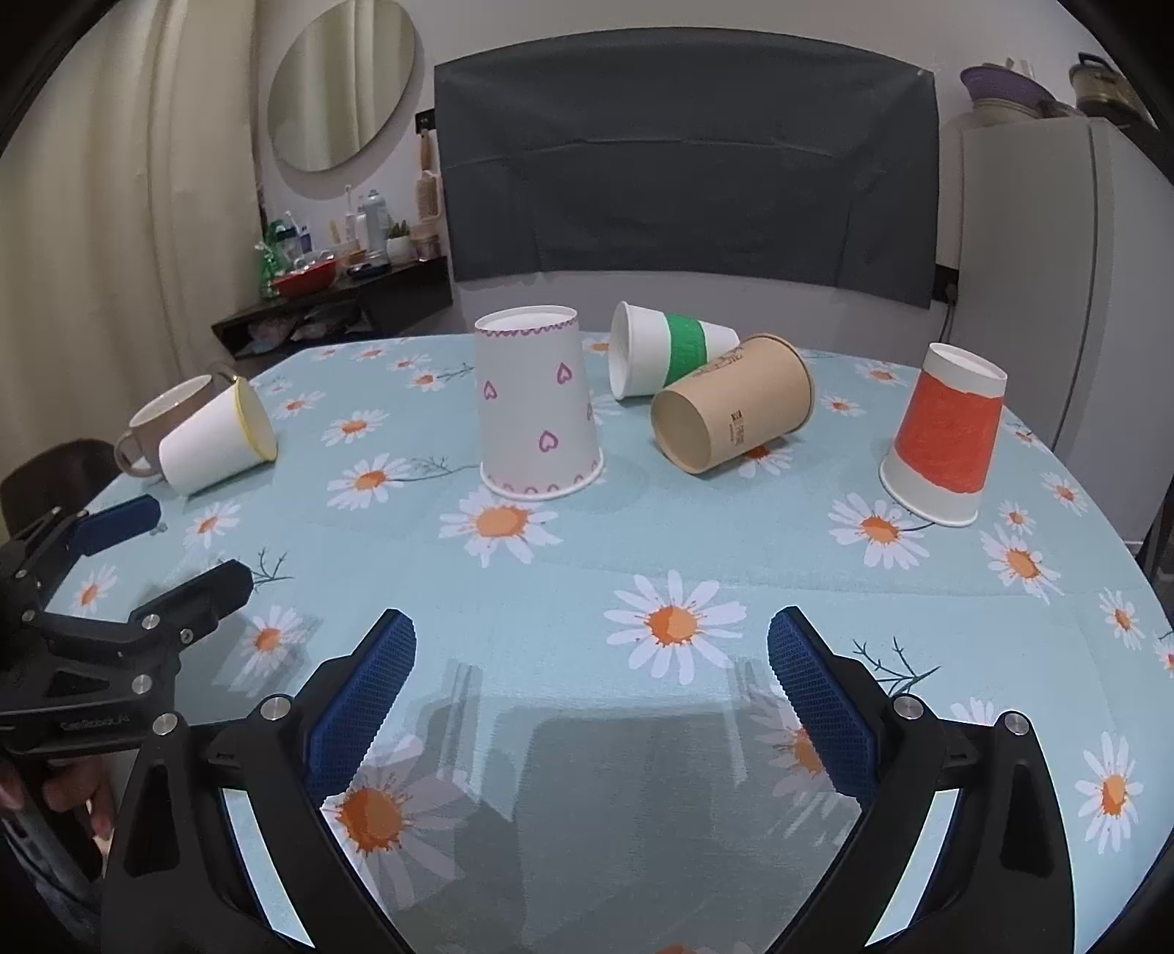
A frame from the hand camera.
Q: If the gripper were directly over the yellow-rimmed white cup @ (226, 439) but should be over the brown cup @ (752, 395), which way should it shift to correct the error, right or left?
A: right
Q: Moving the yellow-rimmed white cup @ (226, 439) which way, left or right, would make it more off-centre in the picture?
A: left
